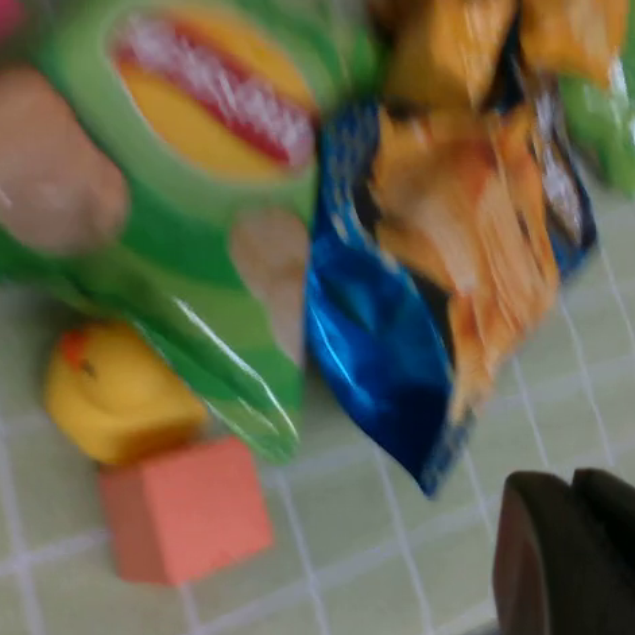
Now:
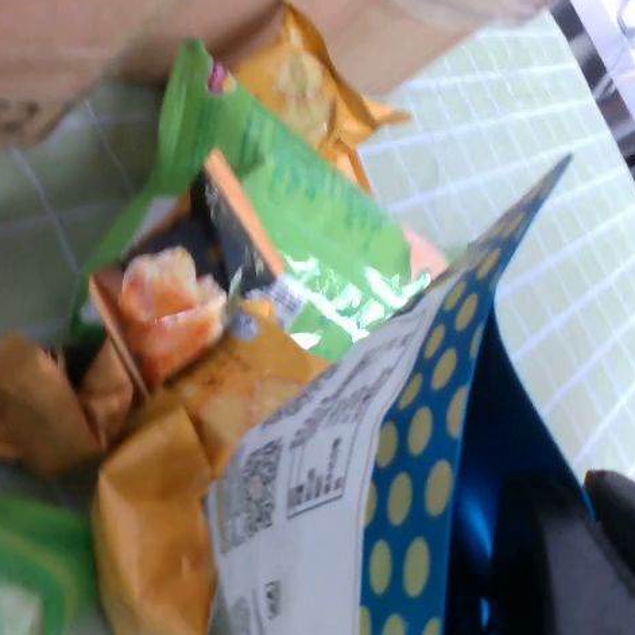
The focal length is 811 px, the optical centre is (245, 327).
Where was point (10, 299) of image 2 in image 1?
out of view
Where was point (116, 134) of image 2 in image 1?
out of view
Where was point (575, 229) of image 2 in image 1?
out of view
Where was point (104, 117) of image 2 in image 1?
out of view
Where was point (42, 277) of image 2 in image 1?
out of view
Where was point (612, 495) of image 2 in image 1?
on the gripper
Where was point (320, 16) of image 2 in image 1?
out of view
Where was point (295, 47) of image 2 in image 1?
out of view
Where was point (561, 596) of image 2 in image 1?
on the gripper
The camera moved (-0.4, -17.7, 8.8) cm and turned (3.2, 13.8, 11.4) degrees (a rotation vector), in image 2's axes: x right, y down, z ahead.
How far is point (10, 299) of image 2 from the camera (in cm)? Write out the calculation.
Match in image 1: out of view, so can't triangulate
Estimated depth ≈ 28.1 cm
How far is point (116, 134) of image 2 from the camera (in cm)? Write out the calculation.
Match in image 1: out of view, so can't triangulate
Estimated depth ≈ 34.5 cm
